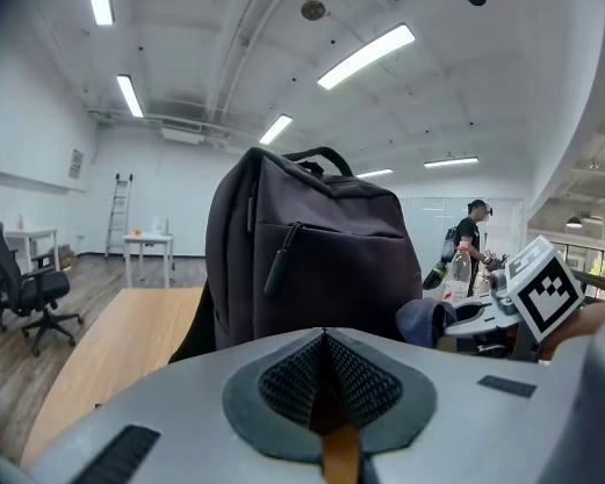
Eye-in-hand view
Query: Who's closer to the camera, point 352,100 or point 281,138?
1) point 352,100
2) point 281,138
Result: 1
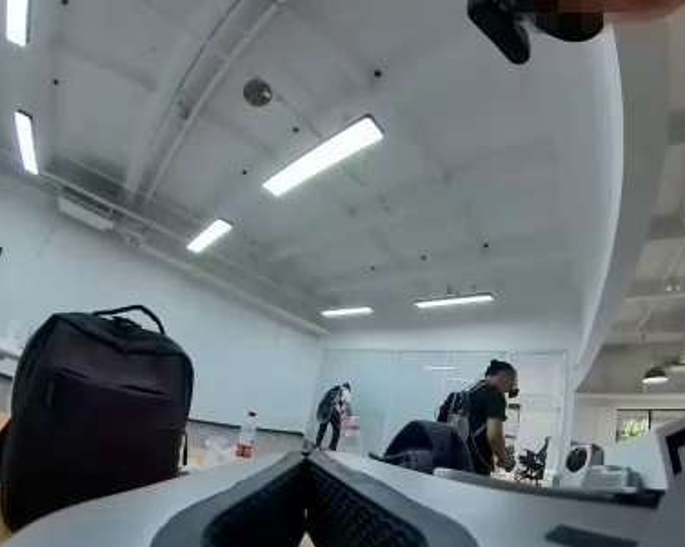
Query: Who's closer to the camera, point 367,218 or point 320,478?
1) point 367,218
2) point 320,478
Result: 2
